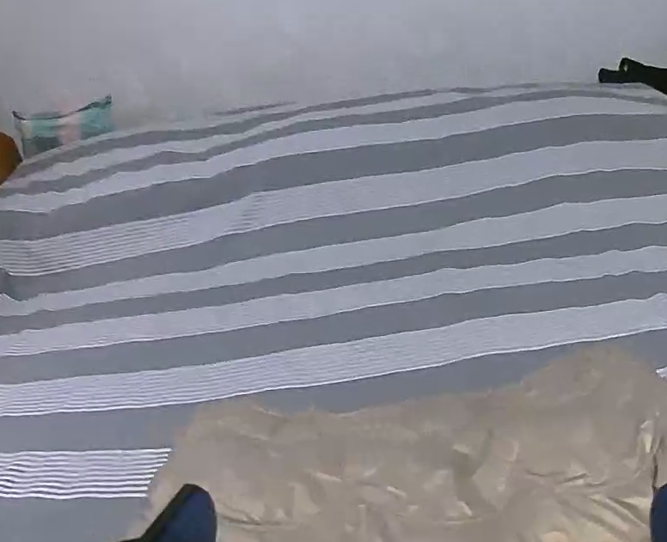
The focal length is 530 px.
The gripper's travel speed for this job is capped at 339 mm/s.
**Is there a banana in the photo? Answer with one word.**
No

**Which of these two is further from the camera: the point at (168,156), the point at (263,313)?**
the point at (168,156)

**Give the depth of the point at (640,345) relative to the camera.**
approx. 644 millimetres

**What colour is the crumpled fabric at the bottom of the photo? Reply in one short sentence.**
The crumpled fabric is beige.

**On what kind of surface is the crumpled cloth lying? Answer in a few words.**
A bed with a striped cover

**Depth reading at the grey-and-white striped bed located at (344,247)?**
approx. 1051 millimetres

**I'd like the distance from the camera to the point at (386,56).**
approx. 1652 millimetres

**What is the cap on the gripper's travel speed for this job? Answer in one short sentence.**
The gripper's travel speed is capped at 339 mm/s.

